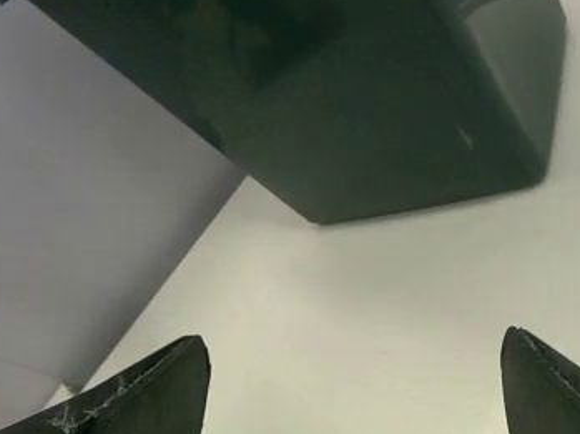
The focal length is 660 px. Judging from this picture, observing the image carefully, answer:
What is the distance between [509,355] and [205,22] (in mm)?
376

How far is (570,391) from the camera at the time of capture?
9.7 cm

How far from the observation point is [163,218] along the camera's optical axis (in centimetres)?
83.5

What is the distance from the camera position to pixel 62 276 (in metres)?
0.793

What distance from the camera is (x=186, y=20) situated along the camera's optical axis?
0.464 meters

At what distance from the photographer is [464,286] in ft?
1.665

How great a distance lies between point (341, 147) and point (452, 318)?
16.4 cm

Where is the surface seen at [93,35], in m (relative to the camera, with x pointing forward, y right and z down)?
(0.502, -0.139, -0.129)

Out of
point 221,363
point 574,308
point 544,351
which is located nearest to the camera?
point 544,351

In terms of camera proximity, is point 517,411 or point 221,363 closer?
point 517,411

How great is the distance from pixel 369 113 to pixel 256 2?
117mm

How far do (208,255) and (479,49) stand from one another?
1.492 feet

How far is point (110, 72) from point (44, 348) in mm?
328

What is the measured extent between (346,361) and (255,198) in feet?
1.010

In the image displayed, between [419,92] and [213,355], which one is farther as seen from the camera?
[213,355]

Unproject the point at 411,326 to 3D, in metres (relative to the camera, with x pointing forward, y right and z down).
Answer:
(0.520, 0.098, 0.089)

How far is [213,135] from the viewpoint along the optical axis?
57.2 centimetres

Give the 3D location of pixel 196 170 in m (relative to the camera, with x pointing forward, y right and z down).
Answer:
(0.841, -0.112, -0.056)

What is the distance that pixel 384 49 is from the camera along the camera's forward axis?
43.5 centimetres

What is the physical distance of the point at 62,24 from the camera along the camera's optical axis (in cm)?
50.1

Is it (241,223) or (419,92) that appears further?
(241,223)

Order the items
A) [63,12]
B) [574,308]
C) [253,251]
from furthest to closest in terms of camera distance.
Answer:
[253,251]
[63,12]
[574,308]

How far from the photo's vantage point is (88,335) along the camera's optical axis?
0.825 m
